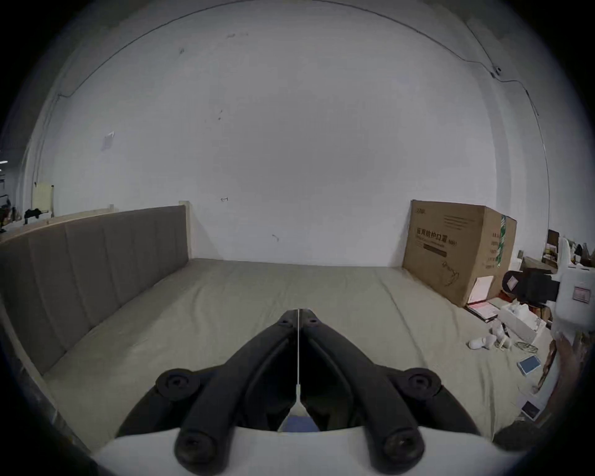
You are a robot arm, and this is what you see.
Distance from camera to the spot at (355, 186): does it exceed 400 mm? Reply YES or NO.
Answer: YES
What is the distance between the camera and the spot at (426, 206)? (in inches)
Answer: about 36.5 in
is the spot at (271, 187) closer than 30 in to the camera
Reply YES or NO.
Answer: NO
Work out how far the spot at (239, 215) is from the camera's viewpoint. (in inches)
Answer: about 41.4 in
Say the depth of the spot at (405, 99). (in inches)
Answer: about 35.4 in
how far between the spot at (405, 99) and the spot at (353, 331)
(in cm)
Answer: about 155.5 cm
